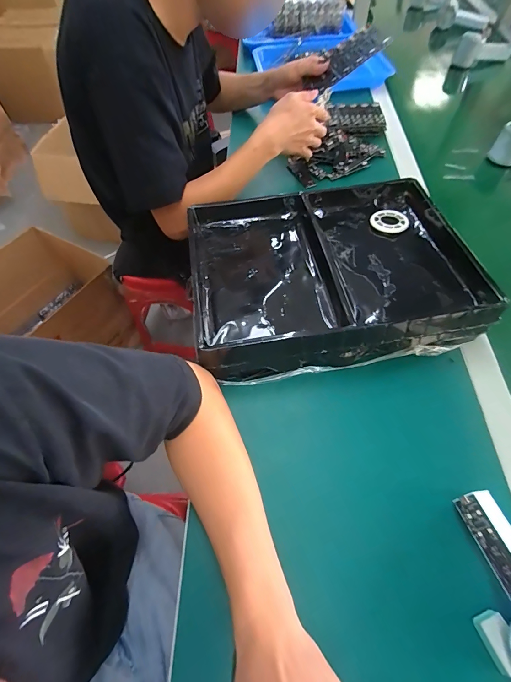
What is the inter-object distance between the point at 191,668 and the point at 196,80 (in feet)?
3.100

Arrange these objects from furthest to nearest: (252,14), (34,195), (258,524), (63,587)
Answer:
(34,195), (252,14), (258,524), (63,587)

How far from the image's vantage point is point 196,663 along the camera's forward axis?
31.8 centimetres

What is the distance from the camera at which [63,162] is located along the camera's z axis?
1388 mm

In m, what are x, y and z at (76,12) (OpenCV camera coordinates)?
(-0.246, -0.451, 0.450)

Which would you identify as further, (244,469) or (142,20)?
(142,20)

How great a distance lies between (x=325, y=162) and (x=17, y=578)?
29.65 inches

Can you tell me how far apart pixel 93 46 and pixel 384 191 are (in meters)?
0.482

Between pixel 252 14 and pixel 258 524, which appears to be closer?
pixel 258 524

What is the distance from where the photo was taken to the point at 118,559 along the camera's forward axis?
0.366 metres

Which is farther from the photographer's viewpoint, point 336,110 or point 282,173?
point 336,110

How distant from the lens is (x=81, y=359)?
0.234 metres

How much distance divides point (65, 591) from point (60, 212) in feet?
6.751

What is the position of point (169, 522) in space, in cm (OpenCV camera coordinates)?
(-13.6, 28.4, 50.6)

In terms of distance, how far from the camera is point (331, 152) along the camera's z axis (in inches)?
26.48

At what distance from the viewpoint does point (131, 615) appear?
1.401 ft

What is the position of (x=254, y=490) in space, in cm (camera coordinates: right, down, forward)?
(-0.1, 14.9, 32.1)

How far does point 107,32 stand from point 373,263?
479mm

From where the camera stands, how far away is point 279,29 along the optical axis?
98.9cm

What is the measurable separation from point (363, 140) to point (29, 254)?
113.4cm

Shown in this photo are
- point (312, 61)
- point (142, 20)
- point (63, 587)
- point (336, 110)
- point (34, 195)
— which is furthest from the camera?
point (34, 195)

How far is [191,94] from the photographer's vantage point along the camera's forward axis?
630mm

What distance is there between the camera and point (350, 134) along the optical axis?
2.312ft
